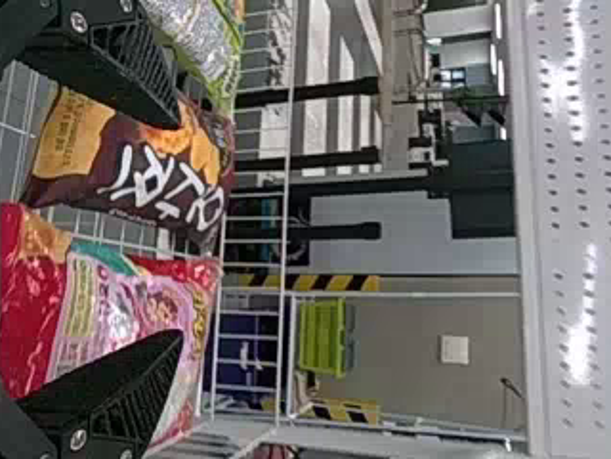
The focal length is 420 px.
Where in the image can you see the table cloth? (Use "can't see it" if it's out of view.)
can't see it
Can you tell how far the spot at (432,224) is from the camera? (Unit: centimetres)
~207 centimetres.
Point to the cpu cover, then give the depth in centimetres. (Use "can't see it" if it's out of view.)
can't see it
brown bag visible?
Yes.
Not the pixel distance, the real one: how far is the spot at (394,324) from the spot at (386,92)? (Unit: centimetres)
~505 centimetres.
